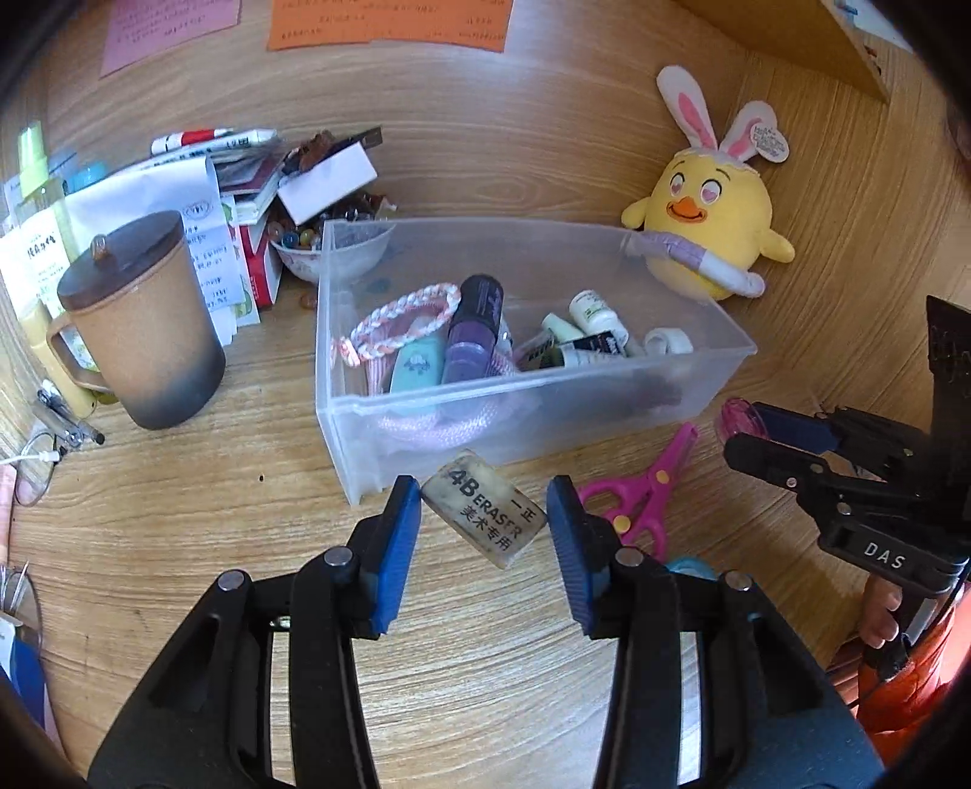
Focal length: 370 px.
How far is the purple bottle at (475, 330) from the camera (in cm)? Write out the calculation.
Physical size ≈ 2.5 cm
Endpoints: (448, 326), (499, 334)
Size in the image = √((499 − 448)² + (334 − 326)²) = 52 px
Depth = focal length × physical size ÷ size in the image = 370 × 2.5 ÷ 52 = 17.8 cm
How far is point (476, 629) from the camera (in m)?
0.143
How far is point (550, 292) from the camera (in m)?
0.318
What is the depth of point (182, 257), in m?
0.143
